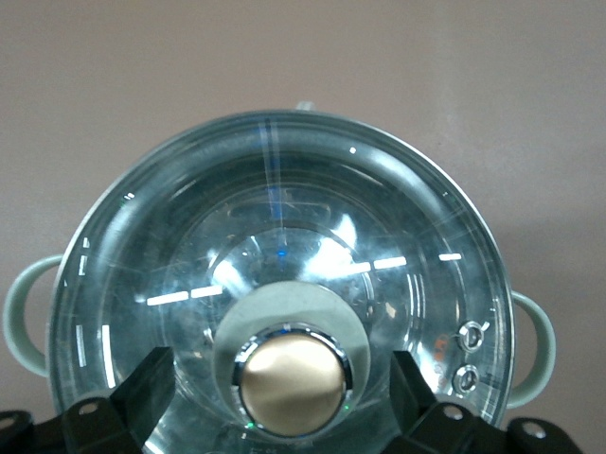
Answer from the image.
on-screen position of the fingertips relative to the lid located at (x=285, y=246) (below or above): Below.
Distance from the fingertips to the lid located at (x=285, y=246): 0.06 m.
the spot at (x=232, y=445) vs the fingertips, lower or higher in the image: Lower.
